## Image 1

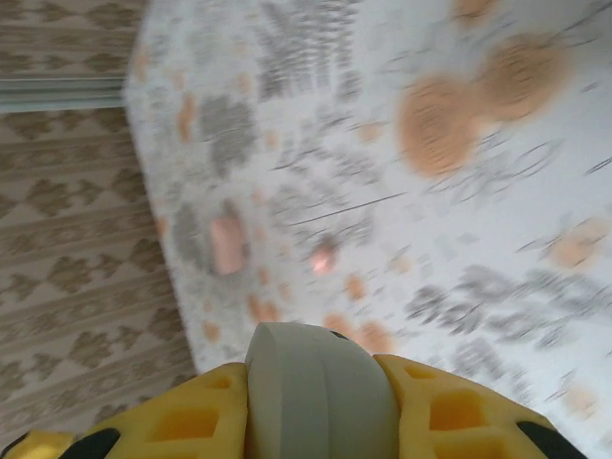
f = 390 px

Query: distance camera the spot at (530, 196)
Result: 15.1 cm.
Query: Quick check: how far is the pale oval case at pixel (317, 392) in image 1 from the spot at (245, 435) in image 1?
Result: 1.7 cm.
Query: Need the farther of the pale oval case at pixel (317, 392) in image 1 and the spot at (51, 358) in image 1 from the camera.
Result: The spot at (51, 358) in image 1.
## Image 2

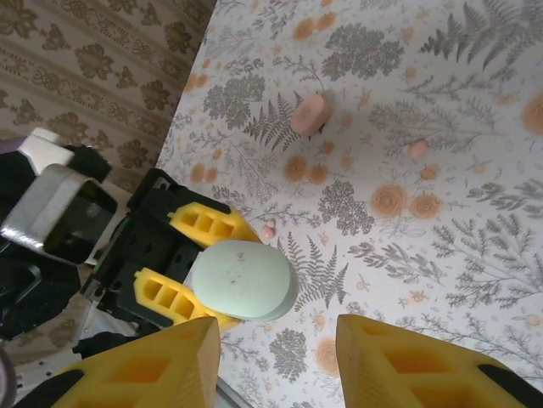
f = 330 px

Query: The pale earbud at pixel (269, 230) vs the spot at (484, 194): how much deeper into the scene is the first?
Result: 14.1 cm.
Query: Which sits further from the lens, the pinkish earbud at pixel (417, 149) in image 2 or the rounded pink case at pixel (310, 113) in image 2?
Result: The rounded pink case.
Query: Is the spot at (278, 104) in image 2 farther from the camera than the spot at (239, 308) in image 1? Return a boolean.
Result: True
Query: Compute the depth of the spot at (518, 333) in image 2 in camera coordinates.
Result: 29.2 cm.
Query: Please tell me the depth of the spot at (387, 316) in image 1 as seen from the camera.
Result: 23.9 cm.
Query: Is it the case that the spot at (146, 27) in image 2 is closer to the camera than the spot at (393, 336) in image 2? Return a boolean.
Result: False
